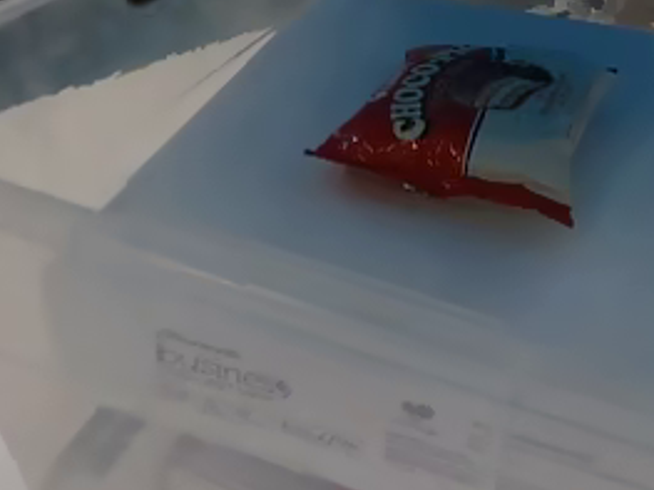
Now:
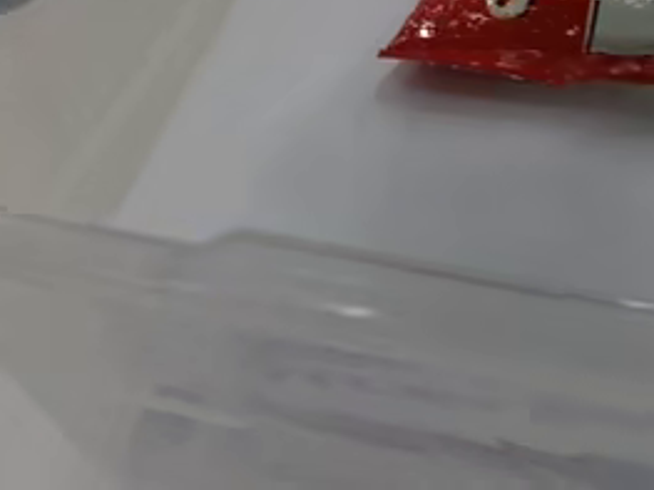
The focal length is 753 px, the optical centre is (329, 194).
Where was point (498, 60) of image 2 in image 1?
[403, 179]
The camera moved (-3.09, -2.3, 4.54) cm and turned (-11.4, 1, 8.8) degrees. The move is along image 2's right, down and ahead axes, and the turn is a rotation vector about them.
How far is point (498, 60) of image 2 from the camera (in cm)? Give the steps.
Match in image 1: (403, 179)
Lens distortion: small
With the camera's turn undone = (403, 179) rotated by (11.4, -1, -8.8) degrees = (377, 17)
Parallax in x = 377 - 498 = -121 px
Pixels from centre = 377 - 329 = 48 px
Depth = (focal length * move right - pixels from centre * move ahead) / parallax = (753 * (-3.09) - 48 * 4.54) / (-121) = (-2326.77 - 217.92) / (-121) = -2544.69 / (-121) = 21.0 cm
